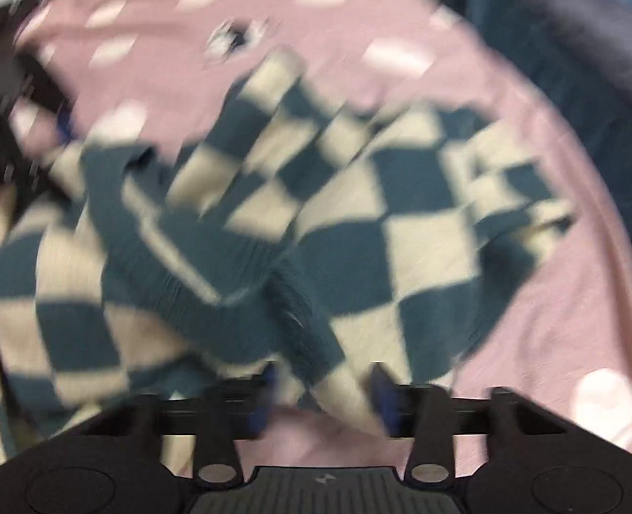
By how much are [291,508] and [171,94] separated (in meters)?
0.396

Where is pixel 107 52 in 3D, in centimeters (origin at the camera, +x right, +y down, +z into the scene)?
(-27.5, -27.5, 37.3)

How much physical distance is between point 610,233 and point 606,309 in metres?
0.088

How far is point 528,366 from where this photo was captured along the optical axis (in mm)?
268

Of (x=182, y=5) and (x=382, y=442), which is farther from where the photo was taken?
(x=182, y=5)

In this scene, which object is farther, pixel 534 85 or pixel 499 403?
pixel 534 85

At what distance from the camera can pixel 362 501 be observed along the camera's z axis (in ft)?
0.159

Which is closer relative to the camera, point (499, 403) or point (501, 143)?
point (499, 403)

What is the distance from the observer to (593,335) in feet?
0.927

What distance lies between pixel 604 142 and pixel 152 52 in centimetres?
91.4

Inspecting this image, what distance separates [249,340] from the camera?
0.522 feet

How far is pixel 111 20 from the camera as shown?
1.349 ft

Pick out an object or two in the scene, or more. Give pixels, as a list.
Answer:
- sweater [328,232]

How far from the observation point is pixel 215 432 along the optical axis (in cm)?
7.0

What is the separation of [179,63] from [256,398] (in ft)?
1.306

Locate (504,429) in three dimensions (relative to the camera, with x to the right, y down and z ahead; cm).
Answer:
(4.1, 3.7, 6.5)

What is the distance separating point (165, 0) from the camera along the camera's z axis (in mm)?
422

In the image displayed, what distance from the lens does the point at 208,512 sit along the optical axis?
0.045 m
